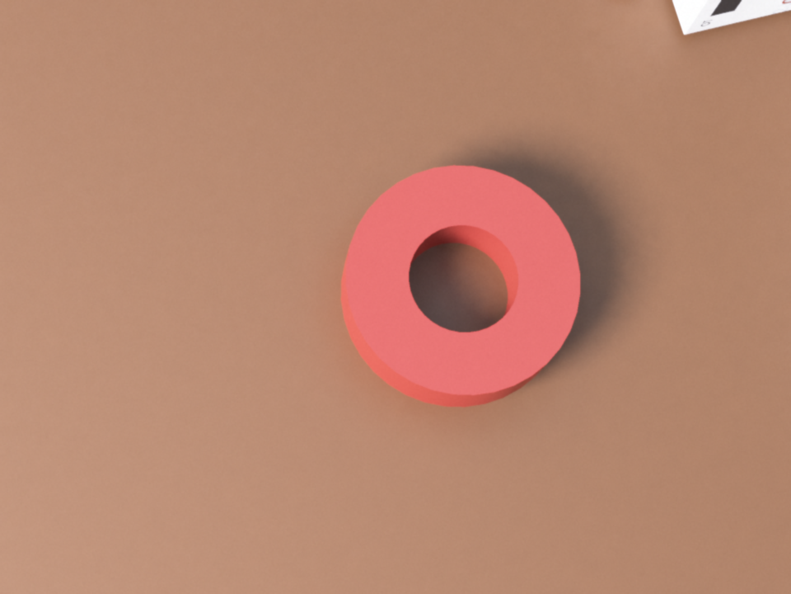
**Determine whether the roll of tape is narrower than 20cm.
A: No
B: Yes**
B

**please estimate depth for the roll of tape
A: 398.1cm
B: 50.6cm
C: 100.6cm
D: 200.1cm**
B

